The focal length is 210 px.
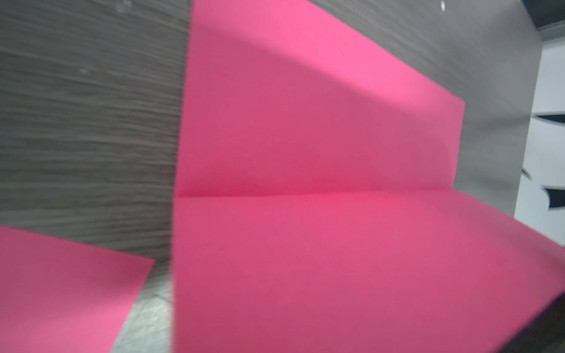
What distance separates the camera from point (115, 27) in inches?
3.04

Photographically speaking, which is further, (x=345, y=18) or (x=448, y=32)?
(x=448, y=32)

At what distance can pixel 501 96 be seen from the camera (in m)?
0.309

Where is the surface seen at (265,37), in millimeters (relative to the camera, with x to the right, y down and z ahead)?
(-8, -63, 97)

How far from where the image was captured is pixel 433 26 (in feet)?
0.619

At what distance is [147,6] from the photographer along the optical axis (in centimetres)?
8.1

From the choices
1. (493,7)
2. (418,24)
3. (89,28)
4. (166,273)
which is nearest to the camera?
(89,28)

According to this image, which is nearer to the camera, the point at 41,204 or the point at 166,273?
the point at 41,204

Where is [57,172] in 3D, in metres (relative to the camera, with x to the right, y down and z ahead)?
(-0.082, -0.001, 0.076)

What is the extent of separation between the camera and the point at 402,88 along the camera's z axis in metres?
0.163

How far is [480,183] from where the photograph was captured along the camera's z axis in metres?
0.303

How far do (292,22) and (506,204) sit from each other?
20.40 inches

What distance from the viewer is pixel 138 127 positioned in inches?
3.38

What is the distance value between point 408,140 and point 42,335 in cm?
23.4

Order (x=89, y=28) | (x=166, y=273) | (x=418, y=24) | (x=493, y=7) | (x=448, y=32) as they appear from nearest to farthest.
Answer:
(x=89, y=28), (x=166, y=273), (x=418, y=24), (x=448, y=32), (x=493, y=7)

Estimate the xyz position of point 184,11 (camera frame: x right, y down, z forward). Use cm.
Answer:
(-4.2, -6.7, 8.7)

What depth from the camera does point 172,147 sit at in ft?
0.306

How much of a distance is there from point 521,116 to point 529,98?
0.193 feet

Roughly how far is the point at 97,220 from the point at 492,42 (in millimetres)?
440

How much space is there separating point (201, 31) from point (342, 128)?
0.090 metres

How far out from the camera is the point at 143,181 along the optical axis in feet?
0.294

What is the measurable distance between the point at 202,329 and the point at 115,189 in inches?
2.80
